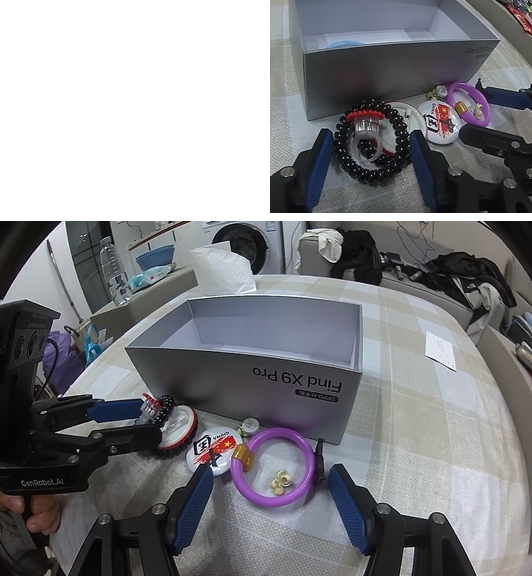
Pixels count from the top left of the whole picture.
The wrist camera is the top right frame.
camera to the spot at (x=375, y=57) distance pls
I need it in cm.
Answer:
Around 10.3cm.
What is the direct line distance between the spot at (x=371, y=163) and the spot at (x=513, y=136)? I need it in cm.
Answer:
The distance is about 10.2cm.
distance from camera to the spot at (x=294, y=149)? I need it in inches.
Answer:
The camera is 4.3in from the spot at (x=294, y=149).
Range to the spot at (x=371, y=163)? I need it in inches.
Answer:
Somewhere near 4.7in.
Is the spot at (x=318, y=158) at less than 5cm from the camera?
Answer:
No.
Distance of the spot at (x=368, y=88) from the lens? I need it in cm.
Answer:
I'd say 12.5cm.
